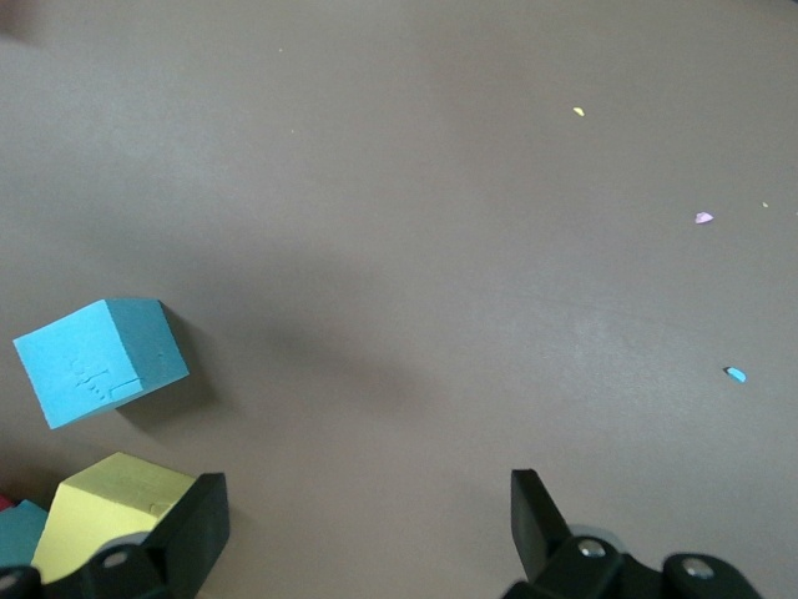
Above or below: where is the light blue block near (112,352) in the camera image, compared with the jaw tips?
Above

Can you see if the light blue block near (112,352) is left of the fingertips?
Yes

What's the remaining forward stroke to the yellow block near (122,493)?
0.124 m

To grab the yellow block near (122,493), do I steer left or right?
Left

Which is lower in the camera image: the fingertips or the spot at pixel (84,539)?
The spot at pixel (84,539)

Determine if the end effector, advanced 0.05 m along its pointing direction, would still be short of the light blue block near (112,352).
Yes

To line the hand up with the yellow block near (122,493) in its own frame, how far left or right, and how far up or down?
Left: 0.159 m / down: 0.073 m

